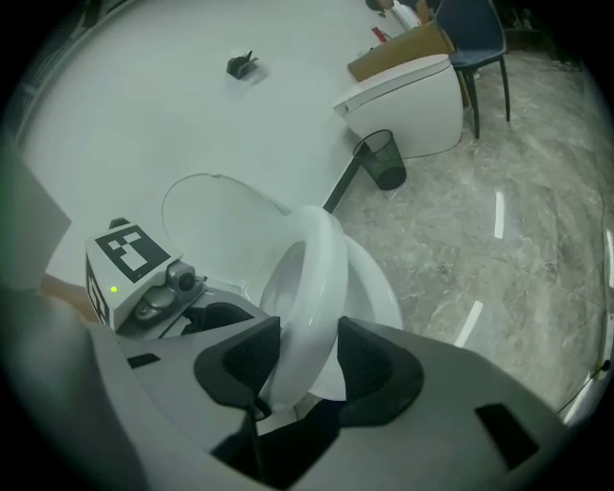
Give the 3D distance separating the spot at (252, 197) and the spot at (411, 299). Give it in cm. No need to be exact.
68 cm.
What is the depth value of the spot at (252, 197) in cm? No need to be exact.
46 cm.
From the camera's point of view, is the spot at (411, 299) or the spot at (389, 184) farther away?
The spot at (389, 184).
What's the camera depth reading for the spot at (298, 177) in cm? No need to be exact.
84 cm.
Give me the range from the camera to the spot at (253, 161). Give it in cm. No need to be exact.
69 cm.
